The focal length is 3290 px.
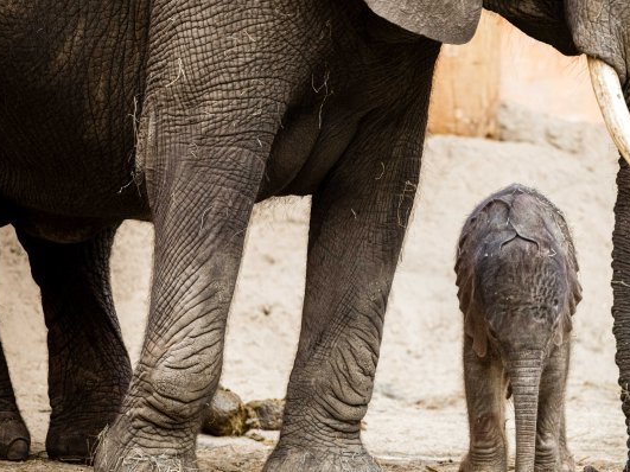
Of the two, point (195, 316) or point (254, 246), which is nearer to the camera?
point (195, 316)

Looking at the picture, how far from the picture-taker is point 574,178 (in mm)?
29492

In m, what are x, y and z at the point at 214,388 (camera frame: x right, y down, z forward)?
(-0.40, 0.60, 13.01)

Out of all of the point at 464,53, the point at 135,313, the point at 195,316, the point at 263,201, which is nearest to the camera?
the point at 195,316

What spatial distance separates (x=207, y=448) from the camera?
54.8ft

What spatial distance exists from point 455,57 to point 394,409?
8137 mm

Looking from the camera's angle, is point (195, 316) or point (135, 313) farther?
point (135, 313)

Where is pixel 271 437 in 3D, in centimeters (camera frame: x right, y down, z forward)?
(-24, 112, 1835)

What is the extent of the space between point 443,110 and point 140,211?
1491 cm

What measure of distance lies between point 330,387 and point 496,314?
1207 mm

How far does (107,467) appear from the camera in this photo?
43.2ft

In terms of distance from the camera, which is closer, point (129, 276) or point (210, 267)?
point (210, 267)

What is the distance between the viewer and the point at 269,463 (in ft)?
46.6

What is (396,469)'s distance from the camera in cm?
1603

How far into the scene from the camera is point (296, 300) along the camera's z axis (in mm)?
25519

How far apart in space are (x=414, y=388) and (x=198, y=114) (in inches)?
416

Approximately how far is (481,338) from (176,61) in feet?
6.16

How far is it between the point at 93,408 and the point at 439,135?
12912 millimetres

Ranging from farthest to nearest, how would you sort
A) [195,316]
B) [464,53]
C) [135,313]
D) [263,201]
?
[464,53]
[135,313]
[263,201]
[195,316]

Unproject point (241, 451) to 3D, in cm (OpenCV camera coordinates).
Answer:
(-37, 110, 1676)

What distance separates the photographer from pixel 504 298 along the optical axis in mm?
13344

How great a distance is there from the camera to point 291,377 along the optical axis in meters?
14.5

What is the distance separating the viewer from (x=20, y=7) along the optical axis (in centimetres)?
1394
